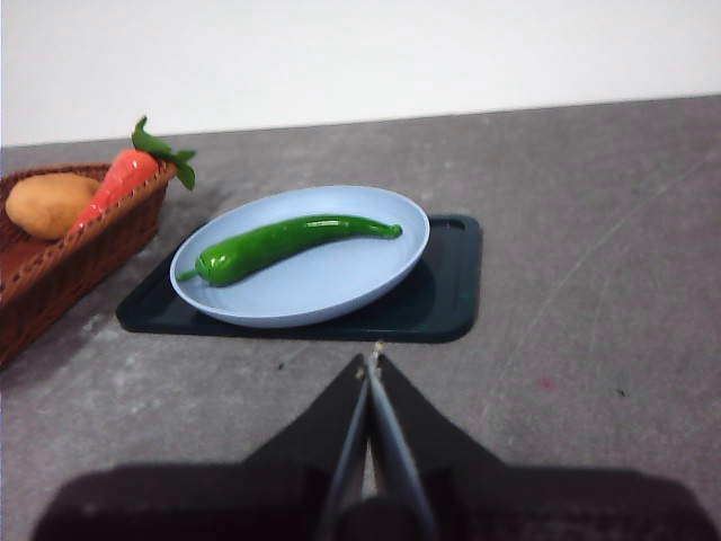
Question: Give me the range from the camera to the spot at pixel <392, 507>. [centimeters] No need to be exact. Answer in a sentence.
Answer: The camera sees the spot at pixel <392, 507> at a depth of 8 centimeters.

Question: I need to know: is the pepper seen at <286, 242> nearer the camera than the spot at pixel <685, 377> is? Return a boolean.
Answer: false

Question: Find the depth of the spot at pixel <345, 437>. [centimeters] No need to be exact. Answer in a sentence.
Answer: The spot at pixel <345, 437> sits 9 centimeters from the camera.

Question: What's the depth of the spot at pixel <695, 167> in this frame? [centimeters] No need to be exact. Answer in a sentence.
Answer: Looking through the camera, the spot at pixel <695, 167> is about 47 centimeters away.

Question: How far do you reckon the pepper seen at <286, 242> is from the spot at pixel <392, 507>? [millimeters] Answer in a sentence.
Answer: The straight-line distance between the pepper seen at <286, 242> and the spot at pixel <392, 507> is 341 millimeters.

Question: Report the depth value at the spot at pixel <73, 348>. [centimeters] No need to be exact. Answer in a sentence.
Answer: The depth of the spot at pixel <73, 348> is 36 centimeters.

